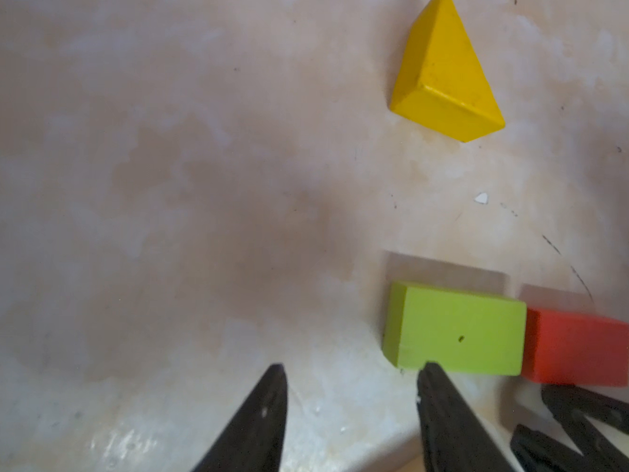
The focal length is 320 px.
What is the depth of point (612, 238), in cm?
17.9
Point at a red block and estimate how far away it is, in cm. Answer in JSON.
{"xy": [578, 345], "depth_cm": 14.8}
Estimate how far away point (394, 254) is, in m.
0.141
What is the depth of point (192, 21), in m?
0.123
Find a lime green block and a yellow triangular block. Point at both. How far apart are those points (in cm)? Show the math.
Lime green block: pixel (461, 330), depth: about 13.1 cm
Yellow triangular block: pixel (442, 95), depth: about 12.0 cm
Difference across the image: about 8.7 cm
Depth difference = 13.1 - 12.0 = 1.1 cm
Total distance = sqrt(difference across the image^2 + depth difference^2) = sqrt(8.7^2 + 1.1^2) = 8.8 cm
